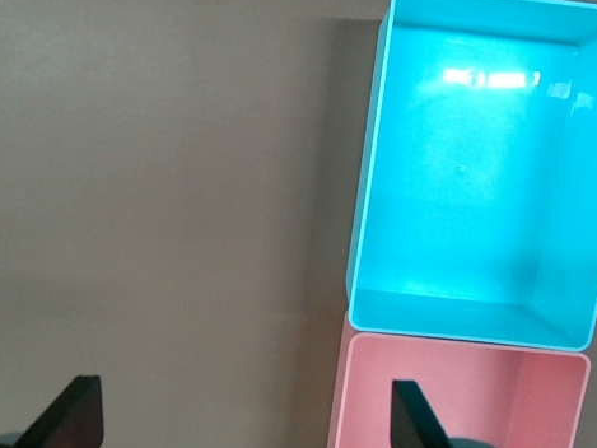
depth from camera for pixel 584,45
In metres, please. 0.528 metres.
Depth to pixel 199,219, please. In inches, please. 21.9 inches.
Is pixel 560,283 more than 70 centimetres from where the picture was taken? No.
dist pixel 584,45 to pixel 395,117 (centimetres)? 21.4 centimetres.
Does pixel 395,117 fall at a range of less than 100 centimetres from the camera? Yes.
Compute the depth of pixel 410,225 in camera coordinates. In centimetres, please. 56.7 centimetres.
